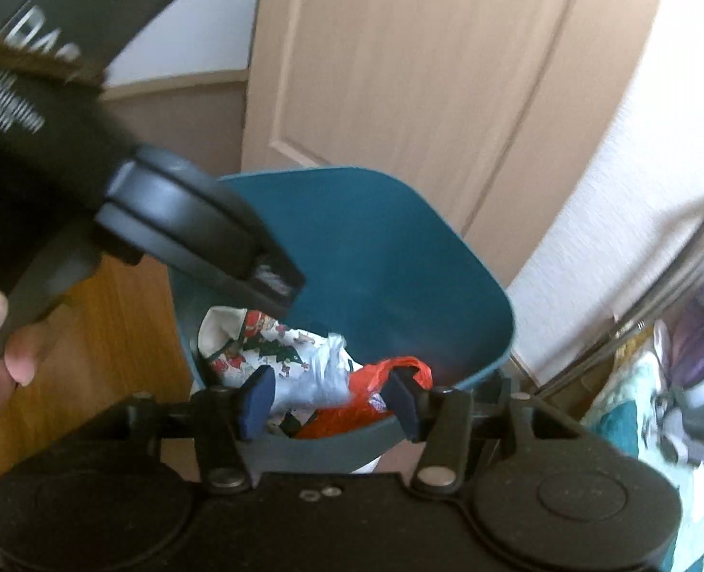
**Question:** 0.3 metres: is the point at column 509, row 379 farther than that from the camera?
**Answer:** Yes

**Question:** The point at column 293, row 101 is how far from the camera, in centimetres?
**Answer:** Around 75.2 centimetres

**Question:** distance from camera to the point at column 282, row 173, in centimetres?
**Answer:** Around 29.5 centimetres

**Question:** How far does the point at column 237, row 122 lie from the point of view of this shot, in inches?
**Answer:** Around 51.0 inches

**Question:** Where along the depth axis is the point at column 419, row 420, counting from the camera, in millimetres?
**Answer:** Around 95 millimetres

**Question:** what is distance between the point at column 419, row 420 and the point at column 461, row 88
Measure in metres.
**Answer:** Around 0.566 metres

